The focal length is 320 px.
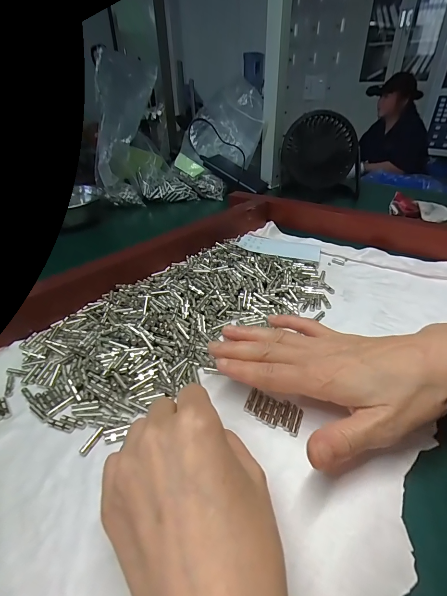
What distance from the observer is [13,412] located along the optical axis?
9.32 inches

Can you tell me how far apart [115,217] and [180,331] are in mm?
385

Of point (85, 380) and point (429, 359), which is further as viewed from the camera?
point (85, 380)

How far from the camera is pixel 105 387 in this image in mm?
244

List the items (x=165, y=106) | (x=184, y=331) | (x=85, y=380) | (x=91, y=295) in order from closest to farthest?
(x=85, y=380)
(x=184, y=331)
(x=91, y=295)
(x=165, y=106)

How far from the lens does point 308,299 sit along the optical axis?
33.0 cm

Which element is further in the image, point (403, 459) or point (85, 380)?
point (85, 380)

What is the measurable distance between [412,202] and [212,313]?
39.3cm

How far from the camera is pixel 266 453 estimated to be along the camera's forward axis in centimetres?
20.1

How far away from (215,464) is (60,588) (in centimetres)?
10.8

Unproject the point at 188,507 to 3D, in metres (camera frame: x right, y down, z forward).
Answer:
(-0.013, 0.078, 0.118)

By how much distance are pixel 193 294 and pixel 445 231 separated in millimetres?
302

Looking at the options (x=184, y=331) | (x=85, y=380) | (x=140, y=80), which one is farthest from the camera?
(x=140, y=80)

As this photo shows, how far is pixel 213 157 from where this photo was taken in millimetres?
667

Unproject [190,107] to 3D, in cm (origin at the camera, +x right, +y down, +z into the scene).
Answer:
(-7.6, -43.2, 71.5)

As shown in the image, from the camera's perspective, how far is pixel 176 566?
10.9cm

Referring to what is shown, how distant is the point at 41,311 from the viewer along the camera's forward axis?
1.036 feet

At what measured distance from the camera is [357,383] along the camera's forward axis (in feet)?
0.61

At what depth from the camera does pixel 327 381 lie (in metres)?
0.19

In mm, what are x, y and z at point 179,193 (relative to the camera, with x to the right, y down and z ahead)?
(-86, -203, 614)

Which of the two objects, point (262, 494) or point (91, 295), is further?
point (91, 295)

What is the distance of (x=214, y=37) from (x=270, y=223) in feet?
1.40

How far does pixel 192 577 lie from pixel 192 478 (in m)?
0.03
